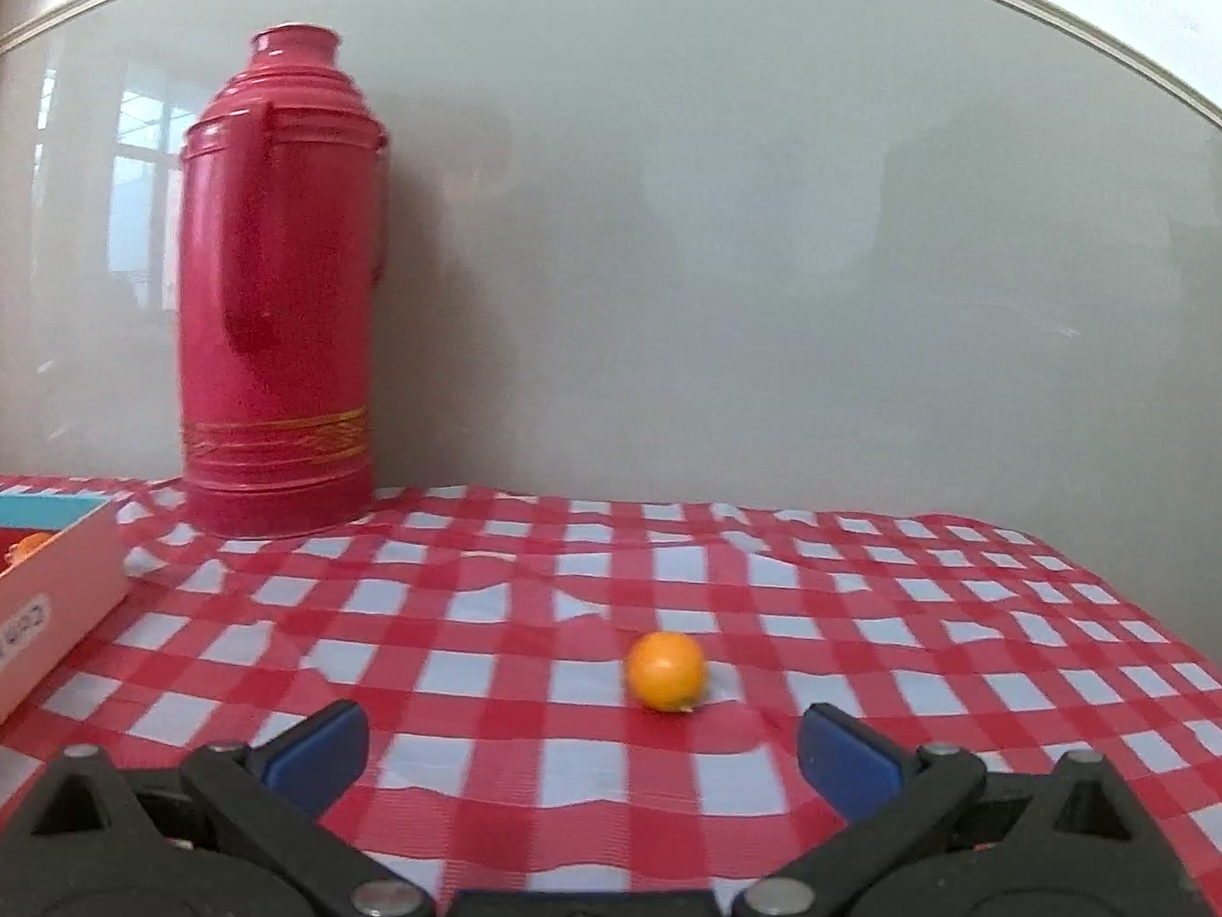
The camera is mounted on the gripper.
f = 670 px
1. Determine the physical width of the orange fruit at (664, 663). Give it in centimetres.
3.1 cm
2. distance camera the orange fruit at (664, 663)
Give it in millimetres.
250 mm
